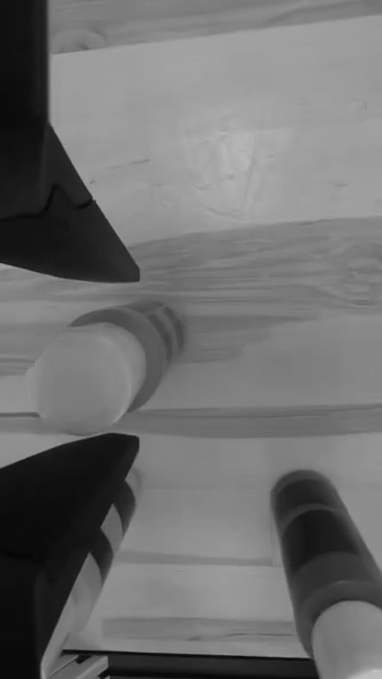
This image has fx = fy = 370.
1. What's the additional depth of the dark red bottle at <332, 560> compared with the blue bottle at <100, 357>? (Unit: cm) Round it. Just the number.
4
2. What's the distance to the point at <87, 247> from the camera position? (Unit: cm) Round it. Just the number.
7
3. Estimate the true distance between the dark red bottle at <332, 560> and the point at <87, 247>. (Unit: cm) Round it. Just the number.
13
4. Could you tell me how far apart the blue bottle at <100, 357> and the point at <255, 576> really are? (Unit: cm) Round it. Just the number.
17
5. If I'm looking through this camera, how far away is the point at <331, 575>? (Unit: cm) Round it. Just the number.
12
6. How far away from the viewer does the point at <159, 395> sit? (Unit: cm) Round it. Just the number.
19
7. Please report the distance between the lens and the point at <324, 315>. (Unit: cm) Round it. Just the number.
18
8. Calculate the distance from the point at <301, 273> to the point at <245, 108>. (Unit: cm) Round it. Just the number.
8
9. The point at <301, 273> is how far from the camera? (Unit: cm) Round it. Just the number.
18
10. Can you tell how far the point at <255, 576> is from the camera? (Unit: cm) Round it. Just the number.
20
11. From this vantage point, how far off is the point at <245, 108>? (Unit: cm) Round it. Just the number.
17
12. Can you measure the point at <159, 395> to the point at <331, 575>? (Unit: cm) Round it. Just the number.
11
